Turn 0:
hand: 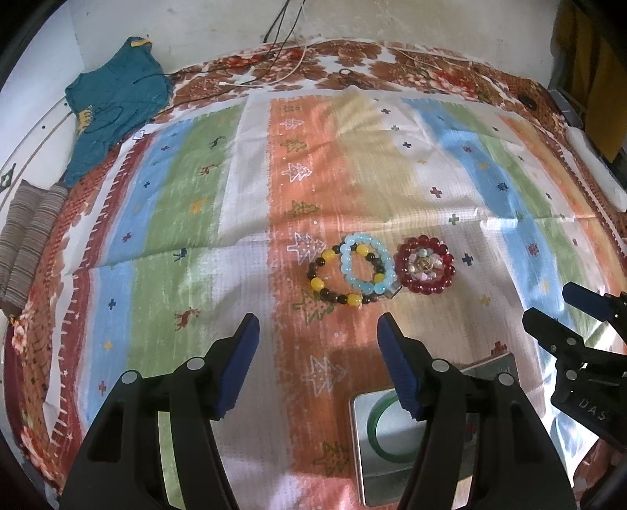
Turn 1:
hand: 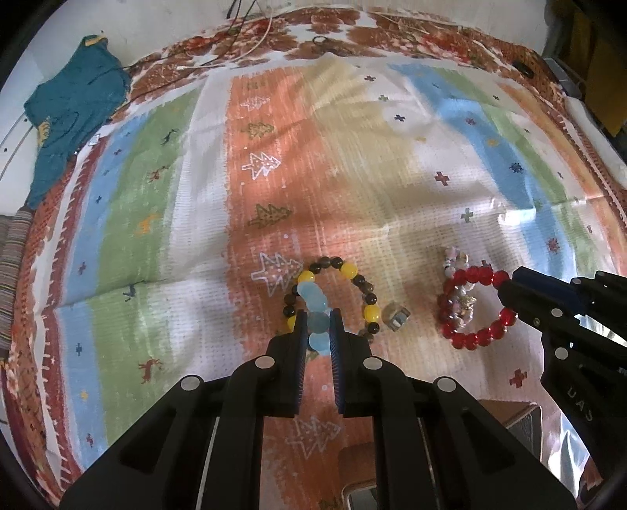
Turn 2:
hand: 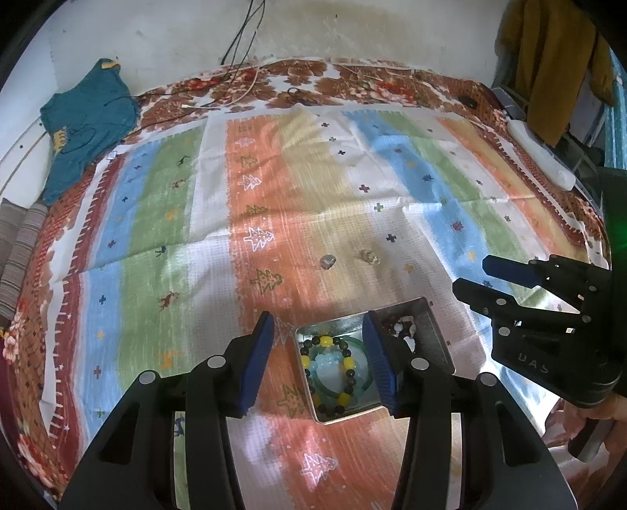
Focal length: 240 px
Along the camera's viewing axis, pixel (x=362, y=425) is 20.7 centimeters out.
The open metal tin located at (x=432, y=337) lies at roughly 22.1 centimeters from the camera.
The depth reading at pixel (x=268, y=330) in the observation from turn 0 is 21.8 centimeters.
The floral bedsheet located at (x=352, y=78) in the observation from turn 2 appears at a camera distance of 68.3 centimeters.
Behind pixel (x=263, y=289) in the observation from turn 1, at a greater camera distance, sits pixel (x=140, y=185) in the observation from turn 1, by 5.2 centimeters.
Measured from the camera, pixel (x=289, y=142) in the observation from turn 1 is 25.9 centimeters away.
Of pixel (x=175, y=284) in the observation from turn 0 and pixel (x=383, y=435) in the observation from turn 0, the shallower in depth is pixel (x=383, y=435) in the observation from turn 0.
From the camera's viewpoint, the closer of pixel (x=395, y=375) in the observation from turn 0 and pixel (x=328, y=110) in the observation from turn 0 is pixel (x=395, y=375) in the observation from turn 0.
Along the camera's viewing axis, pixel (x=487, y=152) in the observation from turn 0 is 36.0 centimeters out.
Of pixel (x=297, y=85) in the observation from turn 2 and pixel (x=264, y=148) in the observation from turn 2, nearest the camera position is pixel (x=264, y=148) in the observation from turn 2.
